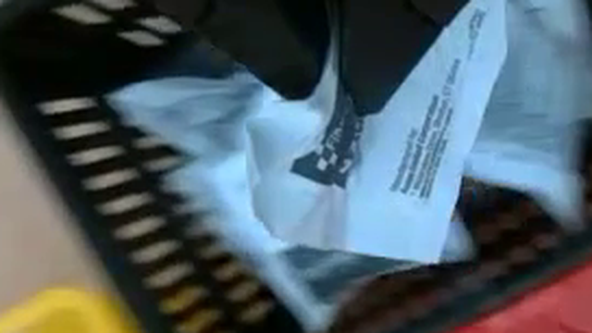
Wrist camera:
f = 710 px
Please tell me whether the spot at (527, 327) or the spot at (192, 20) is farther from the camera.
The spot at (527, 327).

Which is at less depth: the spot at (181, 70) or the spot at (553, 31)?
The spot at (553, 31).

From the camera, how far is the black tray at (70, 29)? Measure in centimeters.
18.3 cm.

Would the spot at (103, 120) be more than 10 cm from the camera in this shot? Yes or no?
Yes.

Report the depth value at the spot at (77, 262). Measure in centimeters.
23.1 cm.

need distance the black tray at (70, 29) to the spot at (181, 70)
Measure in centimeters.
3.4 cm.

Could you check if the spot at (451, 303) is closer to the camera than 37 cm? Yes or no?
Yes.

